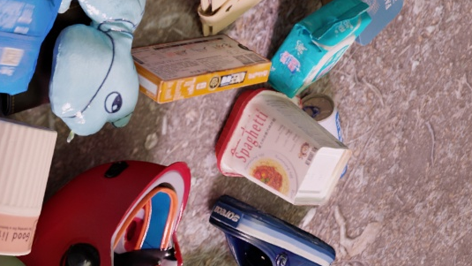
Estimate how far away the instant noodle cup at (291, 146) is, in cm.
96.2
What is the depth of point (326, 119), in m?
1.056
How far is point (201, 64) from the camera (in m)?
0.809
